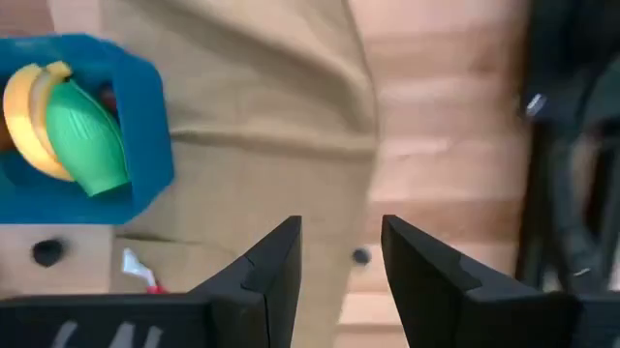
the banana at (31, 83) sideways distance from gripper	Left by 21.4 cm.
the tan cloth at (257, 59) side relative to gripper (left/right)	Left.
TCP advance needed to reach the banana at (31, 83)	13.5 cm.
Up/down (gripper camera) from the gripper axis to the tan cloth	Up.
